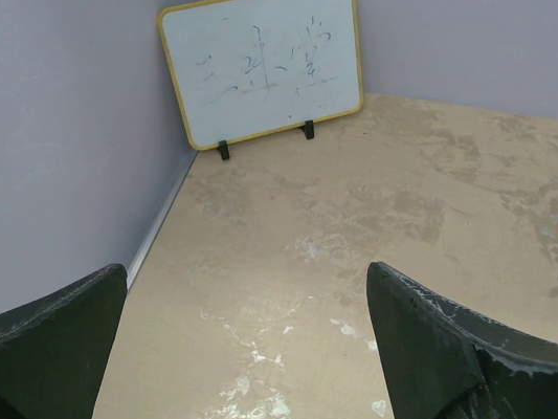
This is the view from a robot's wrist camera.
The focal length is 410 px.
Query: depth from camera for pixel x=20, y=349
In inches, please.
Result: 3.3
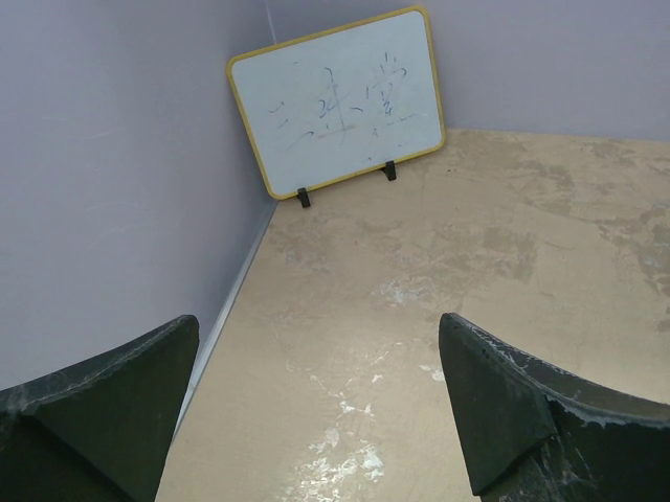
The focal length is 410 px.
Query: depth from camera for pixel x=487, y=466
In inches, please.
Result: 4.0
